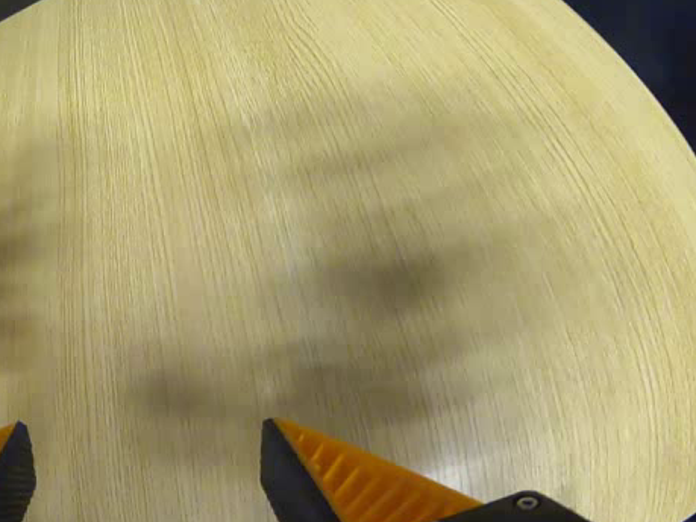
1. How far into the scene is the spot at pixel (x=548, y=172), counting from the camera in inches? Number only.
12
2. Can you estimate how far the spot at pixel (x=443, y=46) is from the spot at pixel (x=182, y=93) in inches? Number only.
9
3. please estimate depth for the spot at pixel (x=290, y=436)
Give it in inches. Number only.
6
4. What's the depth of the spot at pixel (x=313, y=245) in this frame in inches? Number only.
12
